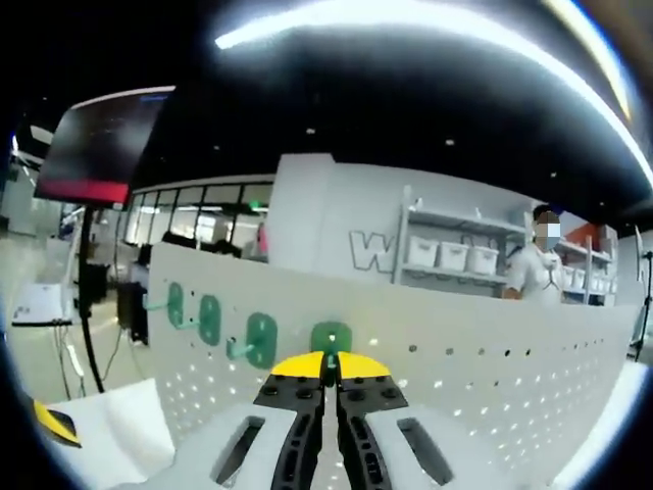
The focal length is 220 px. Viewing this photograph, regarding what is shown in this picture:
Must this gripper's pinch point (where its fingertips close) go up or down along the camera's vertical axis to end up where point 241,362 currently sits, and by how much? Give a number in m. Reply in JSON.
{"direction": "down", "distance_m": 0.032}

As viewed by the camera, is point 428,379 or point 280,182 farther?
point 280,182

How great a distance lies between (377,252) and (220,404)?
252.5cm

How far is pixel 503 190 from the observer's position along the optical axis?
2222 millimetres

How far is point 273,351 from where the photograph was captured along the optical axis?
0.457ft

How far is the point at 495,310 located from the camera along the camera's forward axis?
0.359 feet

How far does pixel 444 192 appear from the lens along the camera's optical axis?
2.444 meters

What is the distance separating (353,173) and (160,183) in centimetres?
471.4

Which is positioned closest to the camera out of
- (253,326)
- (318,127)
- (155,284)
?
(253,326)

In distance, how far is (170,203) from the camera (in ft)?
12.476

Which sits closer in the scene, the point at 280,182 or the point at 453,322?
the point at 453,322

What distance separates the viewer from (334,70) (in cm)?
136.2

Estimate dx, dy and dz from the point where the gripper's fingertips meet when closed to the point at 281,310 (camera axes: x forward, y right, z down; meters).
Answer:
(0.013, -0.045, -0.016)

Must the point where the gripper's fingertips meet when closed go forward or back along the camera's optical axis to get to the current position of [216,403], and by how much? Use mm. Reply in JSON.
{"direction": "forward", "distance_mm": 20}

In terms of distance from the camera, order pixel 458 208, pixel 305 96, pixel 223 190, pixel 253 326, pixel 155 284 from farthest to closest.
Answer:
pixel 223 190
pixel 458 208
pixel 305 96
pixel 155 284
pixel 253 326

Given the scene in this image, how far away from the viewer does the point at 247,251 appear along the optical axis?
2.610 meters

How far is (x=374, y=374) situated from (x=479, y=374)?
0.095 metres

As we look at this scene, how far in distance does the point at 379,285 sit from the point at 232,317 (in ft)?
0.365

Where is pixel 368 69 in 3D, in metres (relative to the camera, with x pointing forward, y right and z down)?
(1.288, 0.316, -1.510)

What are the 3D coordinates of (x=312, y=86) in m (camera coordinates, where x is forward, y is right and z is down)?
(1.574, -0.166, -1.554)

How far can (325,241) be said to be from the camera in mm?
2735

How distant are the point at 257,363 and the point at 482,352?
162 mm

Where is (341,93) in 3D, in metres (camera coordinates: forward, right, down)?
(1.622, 0.101, -1.491)

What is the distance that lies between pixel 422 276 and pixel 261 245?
188.6cm

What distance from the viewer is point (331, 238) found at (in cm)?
272.6

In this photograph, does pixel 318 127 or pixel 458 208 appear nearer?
pixel 318 127

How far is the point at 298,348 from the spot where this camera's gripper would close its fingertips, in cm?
3.5
